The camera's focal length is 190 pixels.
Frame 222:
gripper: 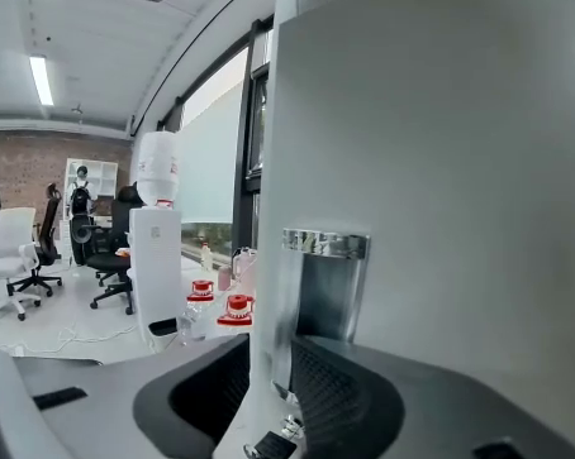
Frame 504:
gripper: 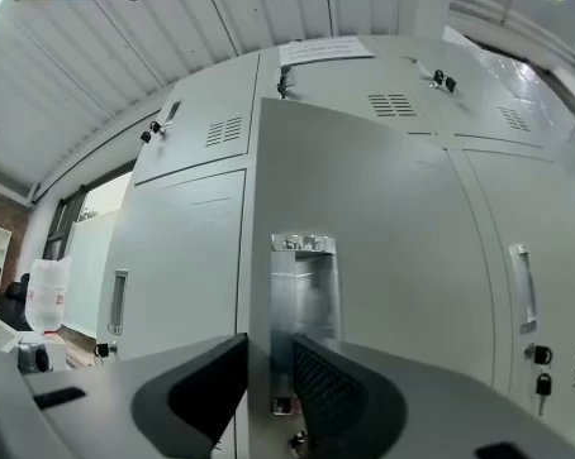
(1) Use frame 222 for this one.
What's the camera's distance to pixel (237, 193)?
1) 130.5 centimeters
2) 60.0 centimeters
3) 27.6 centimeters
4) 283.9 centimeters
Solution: 1) 130.5 centimeters
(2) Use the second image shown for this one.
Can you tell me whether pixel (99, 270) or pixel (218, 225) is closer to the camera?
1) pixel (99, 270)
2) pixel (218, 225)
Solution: 2) pixel (218, 225)
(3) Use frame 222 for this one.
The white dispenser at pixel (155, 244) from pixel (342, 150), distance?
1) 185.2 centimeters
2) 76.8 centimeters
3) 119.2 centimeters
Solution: 3) 119.2 centimeters
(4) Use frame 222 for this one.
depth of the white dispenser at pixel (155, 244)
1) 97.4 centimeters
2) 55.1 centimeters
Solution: 1) 97.4 centimeters
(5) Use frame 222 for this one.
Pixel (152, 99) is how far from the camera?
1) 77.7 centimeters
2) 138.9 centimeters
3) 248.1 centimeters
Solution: 3) 248.1 centimeters
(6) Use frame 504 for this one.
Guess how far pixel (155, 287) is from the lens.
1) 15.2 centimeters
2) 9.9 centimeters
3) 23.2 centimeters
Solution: 3) 23.2 centimeters
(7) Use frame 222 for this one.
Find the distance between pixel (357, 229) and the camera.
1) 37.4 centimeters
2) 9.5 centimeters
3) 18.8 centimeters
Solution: 2) 9.5 centimeters
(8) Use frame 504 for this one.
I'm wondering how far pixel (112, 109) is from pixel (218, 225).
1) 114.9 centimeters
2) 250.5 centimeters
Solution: 2) 250.5 centimeters
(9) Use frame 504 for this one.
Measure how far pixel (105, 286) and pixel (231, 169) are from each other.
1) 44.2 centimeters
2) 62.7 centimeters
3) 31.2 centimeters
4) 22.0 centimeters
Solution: 3) 31.2 centimeters
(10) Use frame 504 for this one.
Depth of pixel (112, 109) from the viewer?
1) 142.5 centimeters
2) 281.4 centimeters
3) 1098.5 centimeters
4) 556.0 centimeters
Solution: 1) 142.5 centimeters
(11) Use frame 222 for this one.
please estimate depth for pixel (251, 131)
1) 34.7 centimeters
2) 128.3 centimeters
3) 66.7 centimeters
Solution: 2) 128.3 centimeters
